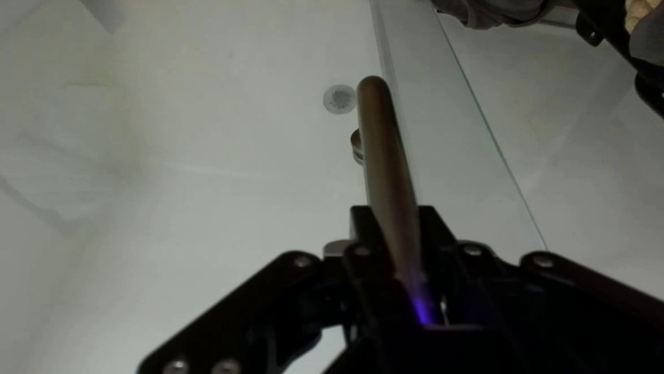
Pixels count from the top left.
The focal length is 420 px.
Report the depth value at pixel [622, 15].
66.7 cm or so.
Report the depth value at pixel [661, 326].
9.7 cm or so.
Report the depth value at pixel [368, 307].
9.4 cm or so.
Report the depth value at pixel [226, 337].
9.0 cm or so.
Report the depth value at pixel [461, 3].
105.0 cm or so.
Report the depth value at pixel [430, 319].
13.0 cm or so.
